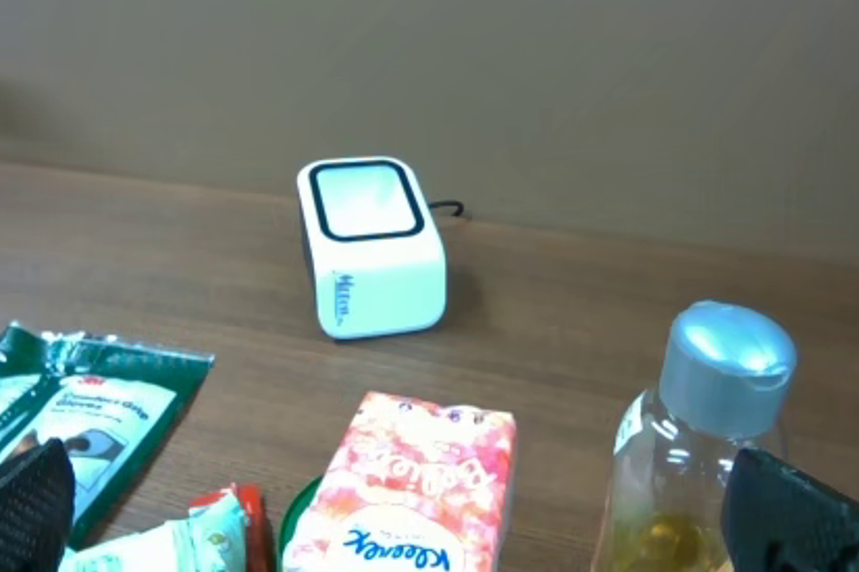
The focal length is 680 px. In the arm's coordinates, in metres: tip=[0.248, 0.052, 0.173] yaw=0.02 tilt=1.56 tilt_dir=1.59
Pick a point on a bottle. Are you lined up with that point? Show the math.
Bottle: at (662, 568)
Where the gripper would land if lowered straight down: below the image
Error right in the image ~ 0.079 m
Error up in the image ~ 0.062 m
Image right, in the arm's axes = (cos(yaw), sin(yaw)) = (cos(0.02), sin(0.02)) = (1.000, 0.020)
Image up, in the arm's axes = (-sin(yaw), cos(yaw)) = (-0.020, 1.000)
Move = error right * image right + error up * image up = 0.079 * (1.000, 0.020) + 0.062 * (-0.020, 1.000) = (0.078, 0.064) m
Target = tip + move = (0.248, 0.052) + (0.078, 0.064) = (0.326, 0.116) m
Distance to move = sqrt(0.078**2 + 0.064**2) = 0.101 m
Lined up (within 0.02 m)? 0.101 >= 0.02, so no
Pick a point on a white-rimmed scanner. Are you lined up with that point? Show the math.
White-rimmed scanner: at (375, 256)
Where the gripper would land if lowered straight down: below the image
Error right in the image ~ -0.013 m
Error up in the image ~ 0.323 m
Image right, in the arm's axes = (cos(yaw), sin(yaw)) = (cos(0.02), sin(0.02)) = (1.000, 0.020)
Image up, in the arm's axes = (-sin(yaw), cos(yaw)) = (-0.020, 1.000)
Move = error right * image right + error up * image up = -0.013 * (1.000, 0.020) + 0.323 * (-0.020, 1.000) = (-0.019, 0.323) m
Target = tip + move = (0.248, 0.052) + (-0.019, 0.323) = (0.229, 0.375) m
Distance to move = sqrt((-0.019)**2 + 0.323**2) = 0.324 m
Lined up (within 0.02 m)? 0.324 >= 0.02, so no
